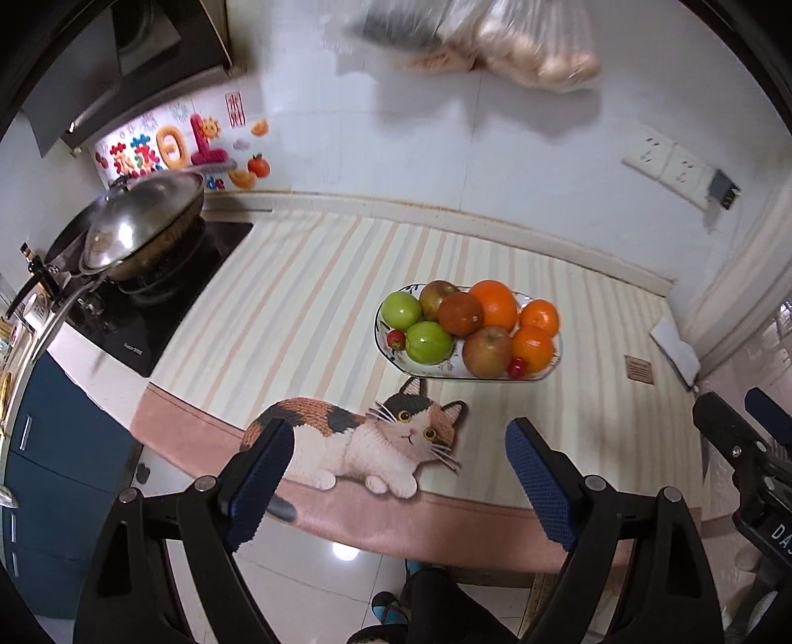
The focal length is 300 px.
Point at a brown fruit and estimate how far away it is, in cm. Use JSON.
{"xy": [488, 347], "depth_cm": 34.5}
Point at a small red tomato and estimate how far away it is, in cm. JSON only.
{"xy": [518, 367], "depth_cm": 36.3}
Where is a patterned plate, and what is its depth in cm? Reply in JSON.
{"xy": [455, 370], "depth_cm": 40.4}
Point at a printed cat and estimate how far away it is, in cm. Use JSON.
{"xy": [380, 448], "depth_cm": 35.3}
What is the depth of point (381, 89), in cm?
38.1
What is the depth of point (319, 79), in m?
0.373
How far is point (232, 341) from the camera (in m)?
0.434
